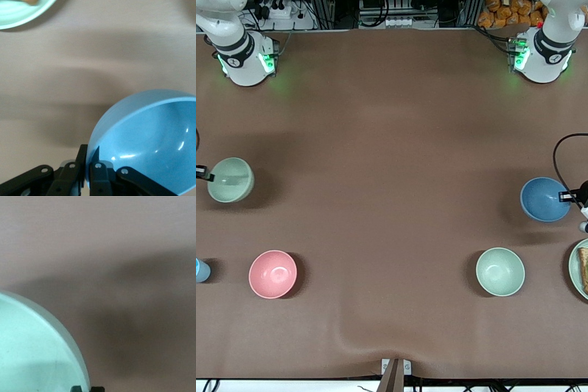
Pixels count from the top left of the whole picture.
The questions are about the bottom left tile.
Question: What depth does the camera see the spot at pixel (124, 235) at?
Answer: Close to 9.5 in.

Question: please estimate depth for the spot at pixel (56, 235)
Answer: Close to 10.2 in.

Question: Give me the direct distance from the spot at pixel (91, 280) to the spot at pixel (107, 239).
Answer: About 1.6 in, straight-line.

Question: Guess how far the spot at pixel (128, 287) is from the lens.
Answer: Looks like 9.9 in.

Question: distance the spot at pixel (128, 287) and the spot at pixel (173, 332)
Answer: The distance is about 2.3 in.

